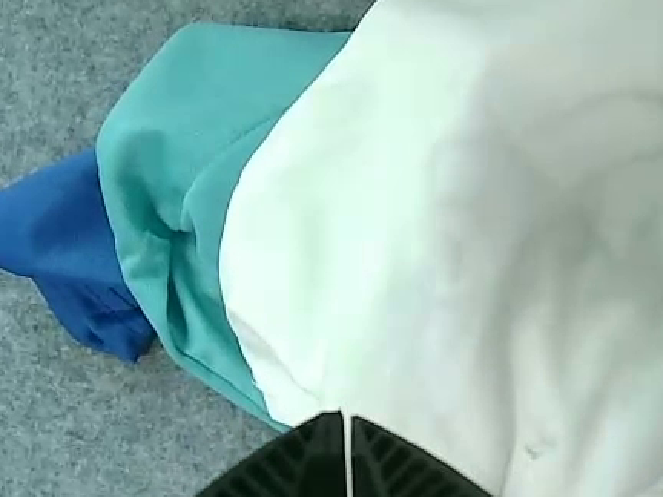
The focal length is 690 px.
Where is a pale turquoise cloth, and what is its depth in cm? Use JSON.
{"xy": [180, 134], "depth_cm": 21.7}
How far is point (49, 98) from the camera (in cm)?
29.4
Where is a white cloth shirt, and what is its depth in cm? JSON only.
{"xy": [568, 192], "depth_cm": 19.1}
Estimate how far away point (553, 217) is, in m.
0.19
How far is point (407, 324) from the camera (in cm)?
18.9
